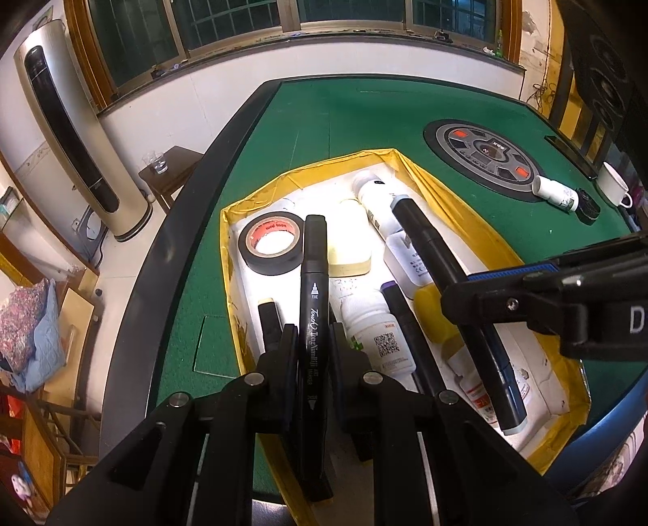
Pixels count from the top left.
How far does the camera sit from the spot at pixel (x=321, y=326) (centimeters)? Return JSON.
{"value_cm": 11.2}

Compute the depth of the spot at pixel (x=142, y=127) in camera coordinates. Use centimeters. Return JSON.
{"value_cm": 112.1}

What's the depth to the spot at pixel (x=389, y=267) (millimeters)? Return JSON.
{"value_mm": 176}

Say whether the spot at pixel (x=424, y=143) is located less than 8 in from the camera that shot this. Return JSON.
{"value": false}

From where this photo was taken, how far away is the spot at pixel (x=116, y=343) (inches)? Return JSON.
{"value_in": 6.7}

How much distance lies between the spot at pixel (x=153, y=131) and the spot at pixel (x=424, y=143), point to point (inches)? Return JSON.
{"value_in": 62.7}

